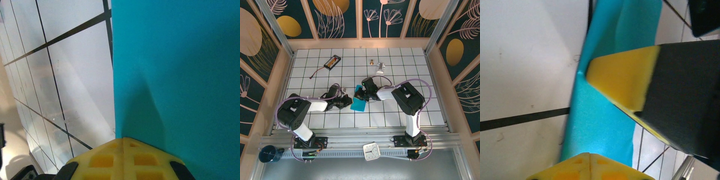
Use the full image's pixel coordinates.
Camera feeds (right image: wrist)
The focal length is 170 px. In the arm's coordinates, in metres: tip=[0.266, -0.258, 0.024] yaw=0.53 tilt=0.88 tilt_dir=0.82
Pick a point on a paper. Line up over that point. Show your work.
Paper: at (594, 121)
Going straight down, the gripper lands at: (570, 152)
Error right in the image ≈ 0.024 m
Error up in the image ≈ 0.014 m
Image right, in the arm's axes = (cos(yaw), sin(yaw)) = (cos(0.53), sin(0.53)) = (0.863, 0.506)
Image up, in the arm's axes = (-sin(yaw), cos(yaw)) = (-0.506, 0.863)
Move = error right · image right + error up · image up = 0.024 · (0.863, 0.506) + 0.014 · (-0.506, 0.863) = (0.014, 0.024) m
Goal = tip + move = (0.266, -0.258) + (0.014, 0.024) = (0.280, -0.234) m
Length of the move = √(0.014² + 0.024²) = 0.028 m
Lined up to begin with (within 0.02 m)? 0.028 ≥ 0.02, so no
